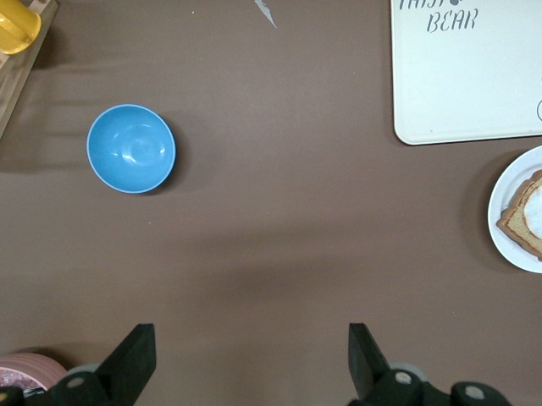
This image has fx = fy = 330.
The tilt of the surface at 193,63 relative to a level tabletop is 0 deg.
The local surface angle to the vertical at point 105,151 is 41 deg.
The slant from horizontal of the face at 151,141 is 11 deg.
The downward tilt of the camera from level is 83 deg.
